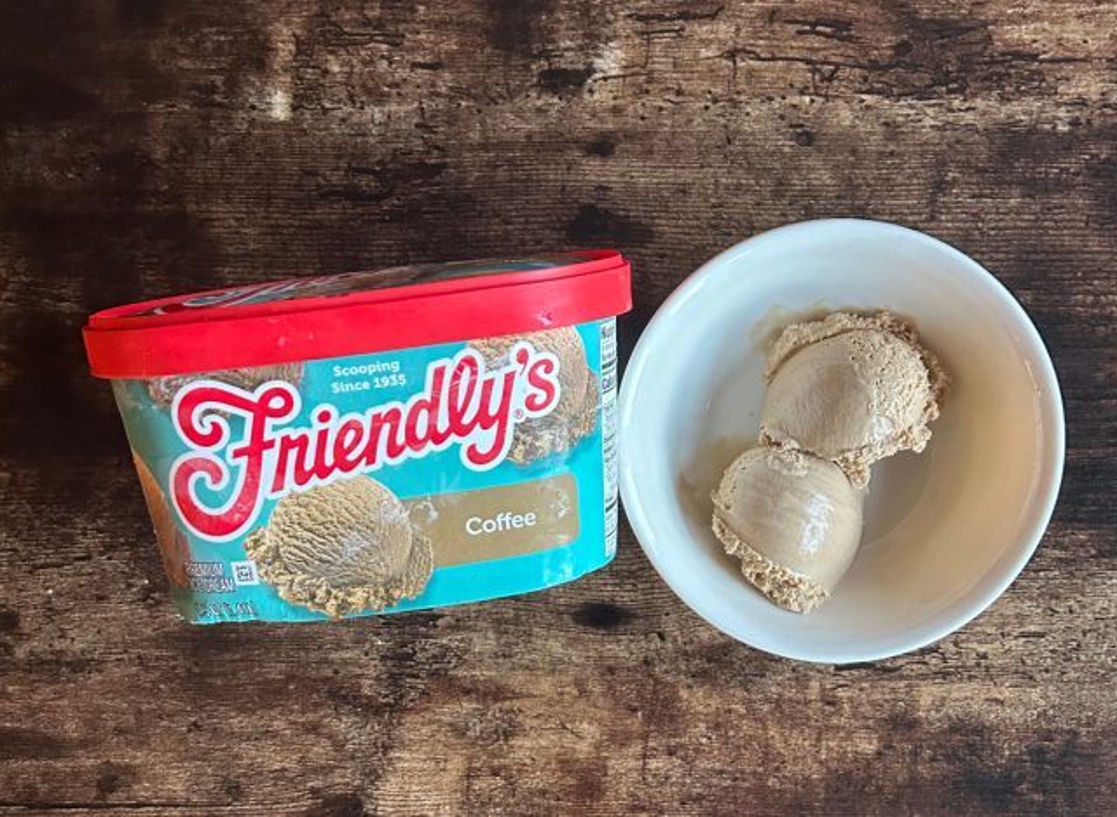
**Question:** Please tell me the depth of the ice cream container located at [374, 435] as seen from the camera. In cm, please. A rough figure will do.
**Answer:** 44

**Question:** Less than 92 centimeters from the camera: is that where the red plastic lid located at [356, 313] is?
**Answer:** Yes

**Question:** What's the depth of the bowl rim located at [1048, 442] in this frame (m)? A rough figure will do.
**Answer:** 0.49

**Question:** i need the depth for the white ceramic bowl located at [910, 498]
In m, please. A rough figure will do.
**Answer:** 0.55

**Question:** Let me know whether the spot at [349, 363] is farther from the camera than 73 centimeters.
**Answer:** No

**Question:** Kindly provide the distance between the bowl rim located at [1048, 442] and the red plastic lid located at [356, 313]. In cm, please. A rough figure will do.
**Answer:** 25

